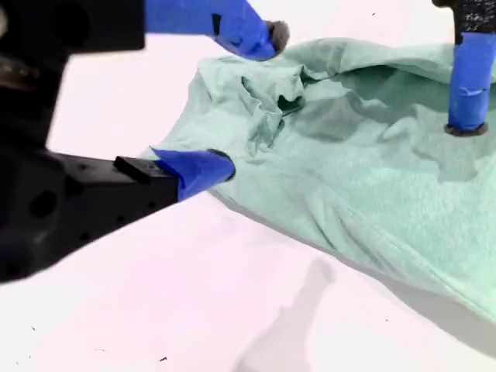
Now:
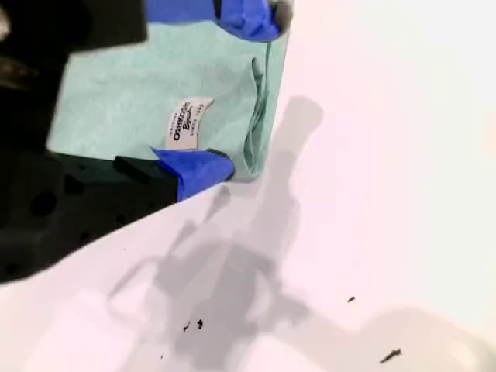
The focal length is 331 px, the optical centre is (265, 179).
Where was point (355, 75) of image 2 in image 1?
out of view
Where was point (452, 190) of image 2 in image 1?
out of view
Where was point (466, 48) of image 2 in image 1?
out of view
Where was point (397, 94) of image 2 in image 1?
out of view
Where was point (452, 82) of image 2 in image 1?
out of view
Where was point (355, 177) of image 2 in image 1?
out of view
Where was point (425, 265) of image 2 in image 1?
out of view
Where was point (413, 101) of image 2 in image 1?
out of view
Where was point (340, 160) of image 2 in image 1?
out of view
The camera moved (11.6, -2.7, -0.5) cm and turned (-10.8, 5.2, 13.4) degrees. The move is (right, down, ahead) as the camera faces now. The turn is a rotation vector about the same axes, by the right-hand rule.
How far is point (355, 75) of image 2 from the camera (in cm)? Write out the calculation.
Same point in image 1: out of view, so can't triangulate
Depth ≈ 12.7 cm
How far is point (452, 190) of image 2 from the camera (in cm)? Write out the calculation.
Same point in image 1: out of view, so can't triangulate
Depth ≈ 10.5 cm
